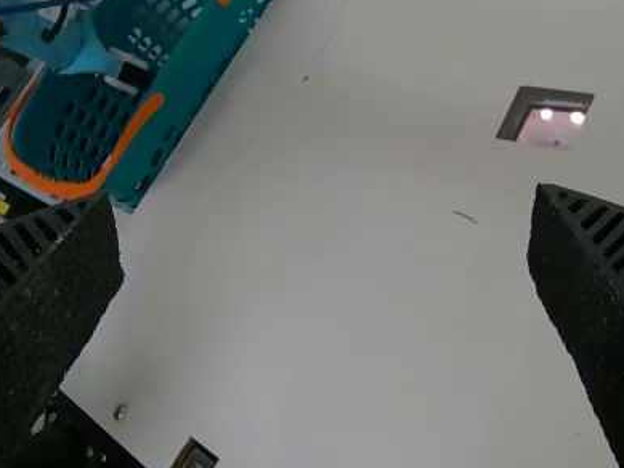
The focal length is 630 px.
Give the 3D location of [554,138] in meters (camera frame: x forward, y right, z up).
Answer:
(0.448, 0.178, 0.070)

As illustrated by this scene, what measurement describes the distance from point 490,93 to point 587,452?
282mm

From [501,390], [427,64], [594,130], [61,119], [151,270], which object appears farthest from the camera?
[61,119]

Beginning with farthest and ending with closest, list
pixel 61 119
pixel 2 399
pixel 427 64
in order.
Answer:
1. pixel 61 119
2. pixel 427 64
3. pixel 2 399

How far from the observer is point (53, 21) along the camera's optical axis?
628 millimetres

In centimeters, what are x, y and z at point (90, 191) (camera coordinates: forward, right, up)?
(66.3, -22.5, 4.4)

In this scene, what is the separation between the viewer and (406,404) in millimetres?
421

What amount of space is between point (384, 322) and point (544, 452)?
14.3 centimetres

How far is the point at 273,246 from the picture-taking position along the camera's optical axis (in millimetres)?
553

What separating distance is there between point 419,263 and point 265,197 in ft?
0.593

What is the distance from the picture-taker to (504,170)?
1.507 ft

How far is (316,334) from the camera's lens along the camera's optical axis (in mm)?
487

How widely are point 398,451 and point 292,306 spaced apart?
0.150m

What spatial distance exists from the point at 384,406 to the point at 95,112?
0.617 meters

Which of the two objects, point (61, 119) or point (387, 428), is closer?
point (387, 428)

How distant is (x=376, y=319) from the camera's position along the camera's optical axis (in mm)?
464

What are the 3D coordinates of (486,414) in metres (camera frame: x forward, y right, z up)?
(0.389, 0.109, -0.113)

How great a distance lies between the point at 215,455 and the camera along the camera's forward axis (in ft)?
1.605

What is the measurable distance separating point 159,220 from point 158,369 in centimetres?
16.3

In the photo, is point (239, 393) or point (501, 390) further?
point (239, 393)

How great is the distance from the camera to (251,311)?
534 mm

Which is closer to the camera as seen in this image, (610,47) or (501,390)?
(501,390)

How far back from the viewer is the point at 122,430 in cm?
55.2
